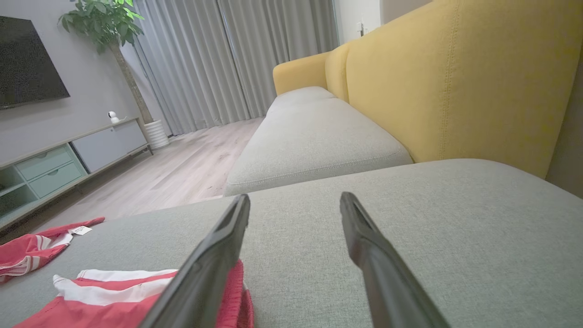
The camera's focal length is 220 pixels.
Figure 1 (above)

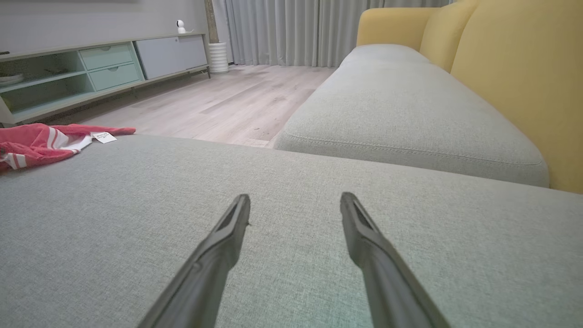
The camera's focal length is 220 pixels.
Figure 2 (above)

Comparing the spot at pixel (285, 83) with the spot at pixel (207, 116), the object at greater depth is the spot at pixel (285, 83).
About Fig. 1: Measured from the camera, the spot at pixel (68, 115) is 221.5 centimetres away.
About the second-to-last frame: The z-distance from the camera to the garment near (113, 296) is 25.2 centimetres.
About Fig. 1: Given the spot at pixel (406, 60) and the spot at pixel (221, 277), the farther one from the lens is the spot at pixel (406, 60).
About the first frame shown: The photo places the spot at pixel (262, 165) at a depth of 67.7 centimetres.
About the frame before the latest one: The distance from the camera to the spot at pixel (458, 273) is 21.6 centimetres.
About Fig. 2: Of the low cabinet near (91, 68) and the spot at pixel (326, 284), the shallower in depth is the spot at pixel (326, 284).
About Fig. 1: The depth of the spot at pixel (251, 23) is 317.0 centimetres.
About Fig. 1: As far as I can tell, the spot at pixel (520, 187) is 31.7 centimetres from the camera.
